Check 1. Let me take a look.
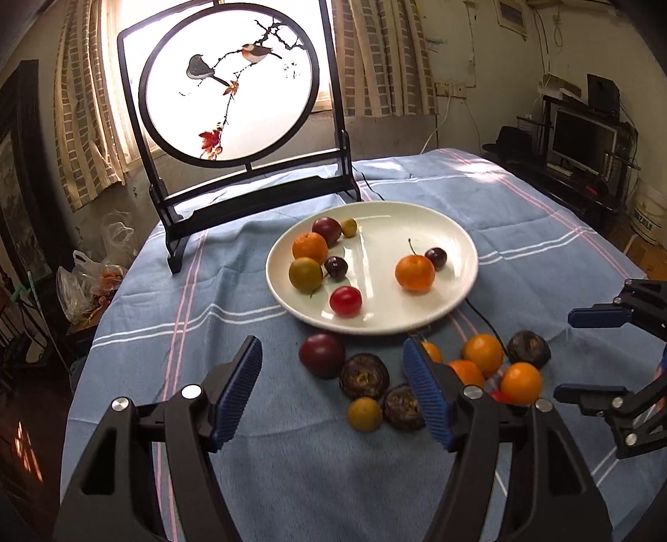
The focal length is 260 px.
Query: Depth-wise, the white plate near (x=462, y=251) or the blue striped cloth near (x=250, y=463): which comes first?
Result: The blue striped cloth.
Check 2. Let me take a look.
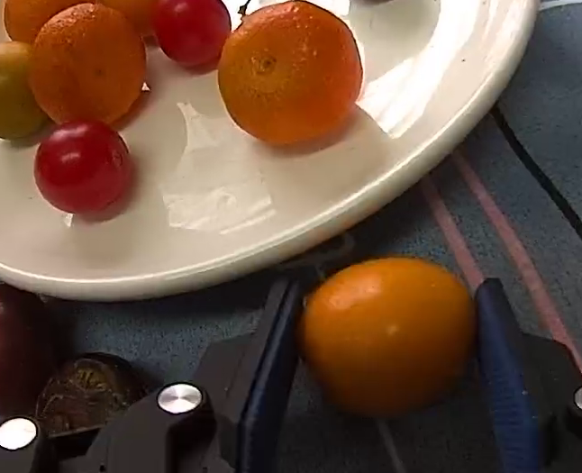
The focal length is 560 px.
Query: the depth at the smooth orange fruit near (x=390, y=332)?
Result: 0.107 metres.
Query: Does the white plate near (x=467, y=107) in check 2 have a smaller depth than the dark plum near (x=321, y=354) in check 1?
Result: Yes.
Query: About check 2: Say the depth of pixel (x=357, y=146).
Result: 0.165 metres.
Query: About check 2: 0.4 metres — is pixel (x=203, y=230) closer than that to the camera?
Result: Yes.
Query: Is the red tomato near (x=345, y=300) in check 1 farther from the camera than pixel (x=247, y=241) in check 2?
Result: Yes.
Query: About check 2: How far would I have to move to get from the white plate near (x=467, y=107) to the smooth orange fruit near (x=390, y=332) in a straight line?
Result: 0.059 metres.
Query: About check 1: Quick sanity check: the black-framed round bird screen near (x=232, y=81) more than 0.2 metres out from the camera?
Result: Yes.
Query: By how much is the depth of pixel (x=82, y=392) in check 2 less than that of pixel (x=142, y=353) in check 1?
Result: 0.114 metres.
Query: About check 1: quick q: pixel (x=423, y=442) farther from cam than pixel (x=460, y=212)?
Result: No.
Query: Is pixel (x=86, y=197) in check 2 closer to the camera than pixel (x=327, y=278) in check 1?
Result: Yes.
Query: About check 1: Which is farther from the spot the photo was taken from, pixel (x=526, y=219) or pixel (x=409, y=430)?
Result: Pixel (x=526, y=219).
